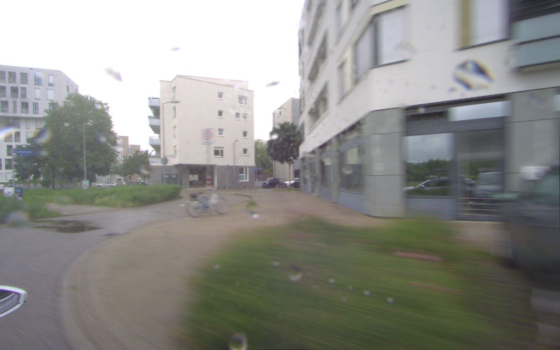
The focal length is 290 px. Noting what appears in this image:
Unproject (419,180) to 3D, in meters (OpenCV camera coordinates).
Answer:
(4.24, 0.00, 8.70)

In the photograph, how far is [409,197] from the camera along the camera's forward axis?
8.80m

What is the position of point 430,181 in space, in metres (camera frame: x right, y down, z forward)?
(4.49, 0.03, 8.53)

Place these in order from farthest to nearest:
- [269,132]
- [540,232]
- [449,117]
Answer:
[269,132] → [449,117] → [540,232]

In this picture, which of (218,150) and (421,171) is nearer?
(421,171)

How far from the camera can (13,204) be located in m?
11.7

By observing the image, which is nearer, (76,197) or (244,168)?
(76,197)

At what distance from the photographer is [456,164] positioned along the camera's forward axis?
814 cm

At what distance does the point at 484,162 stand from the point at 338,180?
7.00 m

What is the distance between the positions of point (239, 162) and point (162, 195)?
27.7 meters

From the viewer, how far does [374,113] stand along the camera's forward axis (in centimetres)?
917

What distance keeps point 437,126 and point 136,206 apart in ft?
49.5

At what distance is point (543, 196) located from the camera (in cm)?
303

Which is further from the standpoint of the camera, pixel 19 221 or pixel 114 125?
pixel 114 125

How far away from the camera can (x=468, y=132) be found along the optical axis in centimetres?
798

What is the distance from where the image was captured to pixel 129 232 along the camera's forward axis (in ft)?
28.0

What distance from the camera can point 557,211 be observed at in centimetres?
255

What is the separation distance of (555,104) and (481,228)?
3.32 metres

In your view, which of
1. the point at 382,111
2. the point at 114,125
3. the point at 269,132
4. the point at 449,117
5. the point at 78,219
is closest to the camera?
the point at 449,117

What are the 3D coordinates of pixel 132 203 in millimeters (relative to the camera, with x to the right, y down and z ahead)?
(-8341, 1271, 16126)

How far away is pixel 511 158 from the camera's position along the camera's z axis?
7370 mm

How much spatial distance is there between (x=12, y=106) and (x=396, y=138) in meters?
82.0

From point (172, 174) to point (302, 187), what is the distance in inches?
898
